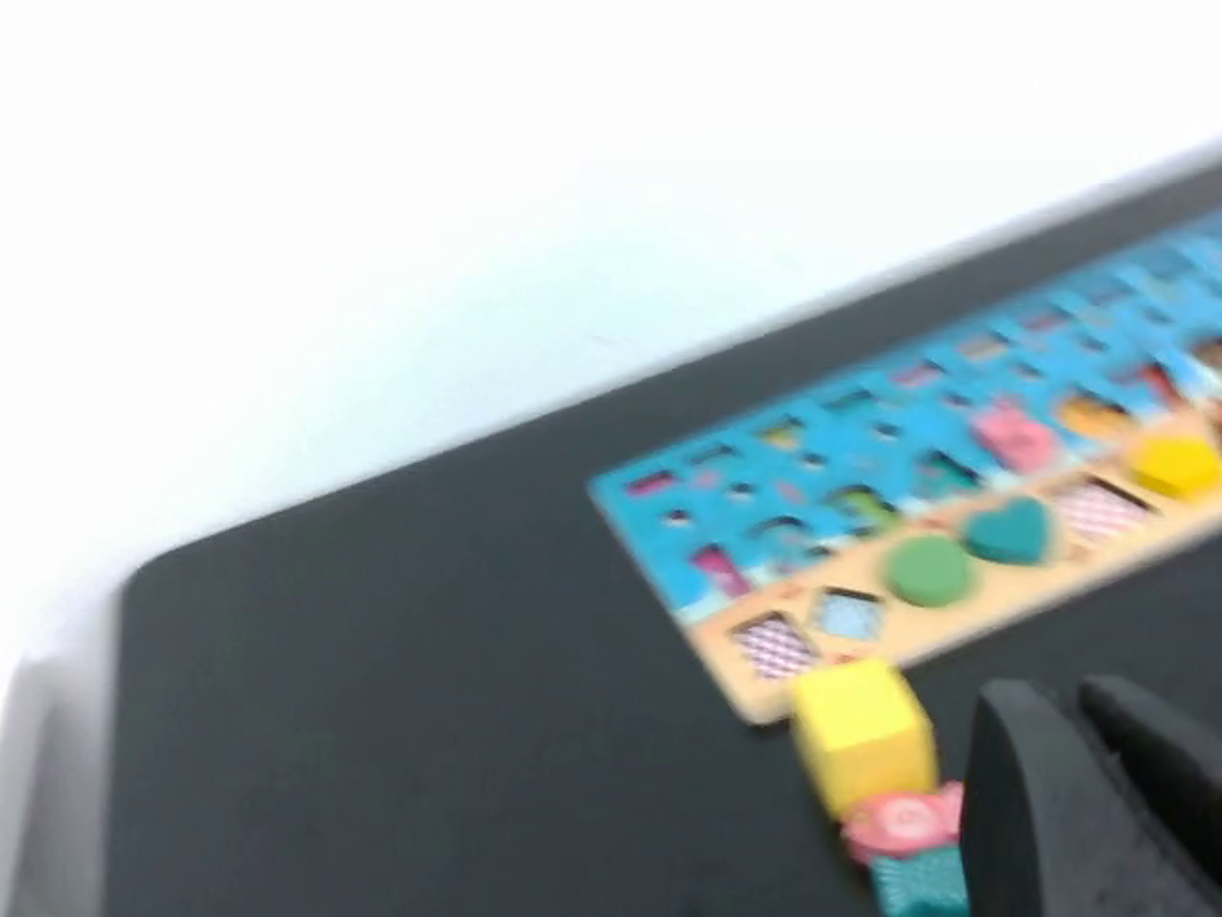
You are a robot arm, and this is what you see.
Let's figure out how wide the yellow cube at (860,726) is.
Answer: The yellow cube at (860,726): about 4.8 cm.
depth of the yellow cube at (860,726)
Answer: Looks like 38.8 cm.
